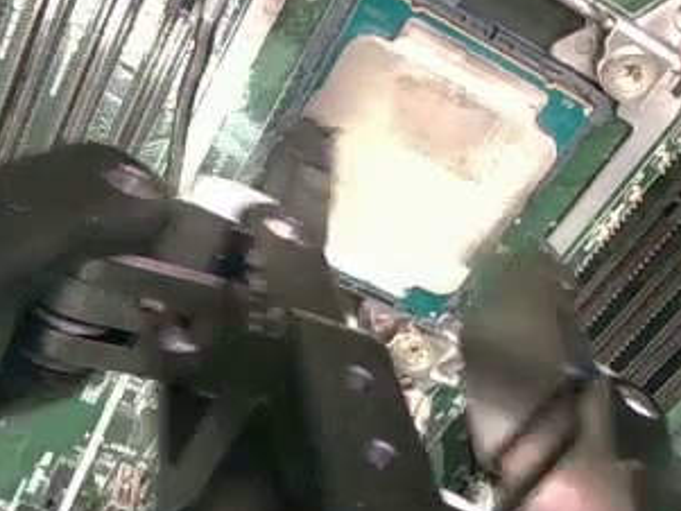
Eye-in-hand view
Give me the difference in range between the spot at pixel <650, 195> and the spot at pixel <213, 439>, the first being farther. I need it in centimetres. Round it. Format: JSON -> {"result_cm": 7}
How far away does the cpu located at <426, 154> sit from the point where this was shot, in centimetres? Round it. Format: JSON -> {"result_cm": 16}
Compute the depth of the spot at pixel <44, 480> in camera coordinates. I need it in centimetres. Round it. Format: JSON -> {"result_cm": 22}
